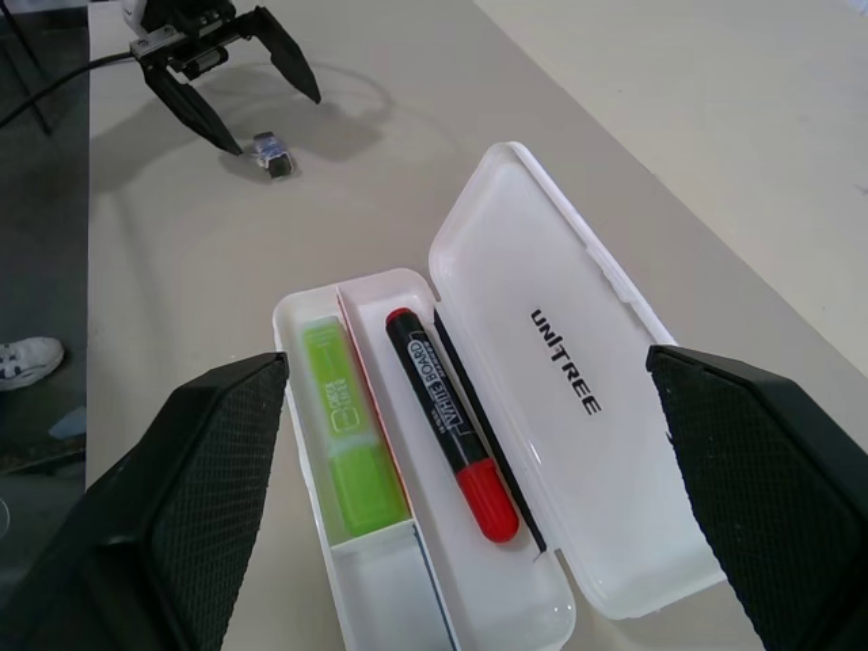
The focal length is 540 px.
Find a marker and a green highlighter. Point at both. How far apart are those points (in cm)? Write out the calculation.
Marker: at (475, 468), depth ≈ 23.0 cm
Green highlighter: at (369, 491), depth ≈ 22.6 cm
Difference in the image plane ≈ 4.6 cm
Depth difference = 23.0 − 22.6 = 0.4 cm
Distance = √(difference in the image plane² + depth difference²) = √(4.6² + 0.4²) = 4.6 cm
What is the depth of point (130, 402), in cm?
26.8
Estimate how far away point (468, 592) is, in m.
0.210
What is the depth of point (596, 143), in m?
0.413
